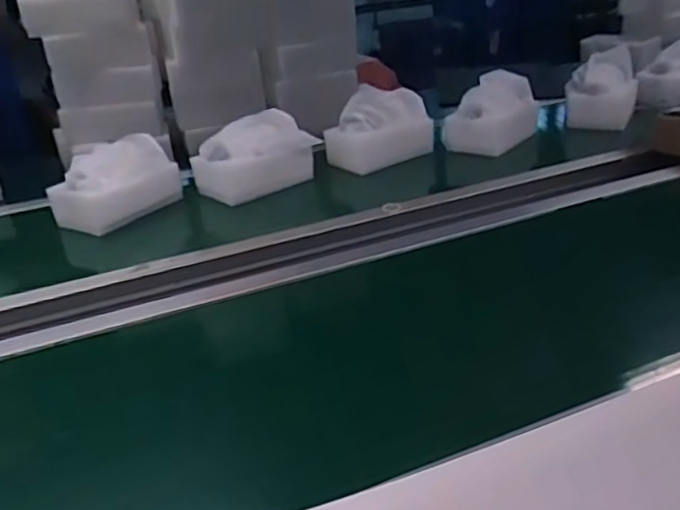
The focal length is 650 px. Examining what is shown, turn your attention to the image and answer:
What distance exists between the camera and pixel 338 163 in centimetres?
131.9

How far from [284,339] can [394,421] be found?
1.274 feet

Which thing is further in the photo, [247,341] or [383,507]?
[247,341]

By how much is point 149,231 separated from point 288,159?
310mm

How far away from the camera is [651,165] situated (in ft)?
4.109

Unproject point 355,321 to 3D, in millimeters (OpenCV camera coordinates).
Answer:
(42, 180, 1762)

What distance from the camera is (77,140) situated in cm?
139.0

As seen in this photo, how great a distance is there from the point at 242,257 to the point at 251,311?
81.8 centimetres

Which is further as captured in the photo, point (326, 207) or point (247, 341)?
point (247, 341)

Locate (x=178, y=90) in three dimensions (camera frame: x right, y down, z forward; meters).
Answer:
(-0.354, -0.361, 1.432)

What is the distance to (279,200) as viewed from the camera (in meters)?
1.286

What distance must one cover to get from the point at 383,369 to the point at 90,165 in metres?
0.951

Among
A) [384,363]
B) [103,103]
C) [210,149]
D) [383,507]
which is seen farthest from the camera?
[384,363]

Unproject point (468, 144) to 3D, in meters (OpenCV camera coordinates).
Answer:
(0.270, -0.233, 1.356)

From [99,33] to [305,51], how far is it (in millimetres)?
435

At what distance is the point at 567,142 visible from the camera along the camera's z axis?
54.83 inches

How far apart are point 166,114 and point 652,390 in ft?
4.100

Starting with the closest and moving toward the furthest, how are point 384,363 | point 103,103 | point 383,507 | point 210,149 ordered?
1. point 383,507
2. point 210,149
3. point 103,103
4. point 384,363

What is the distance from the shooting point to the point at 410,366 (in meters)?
1.739

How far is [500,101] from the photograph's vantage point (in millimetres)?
1327

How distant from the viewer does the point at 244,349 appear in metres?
1.914

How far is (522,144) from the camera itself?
55.04 inches

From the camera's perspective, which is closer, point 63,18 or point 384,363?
point 63,18
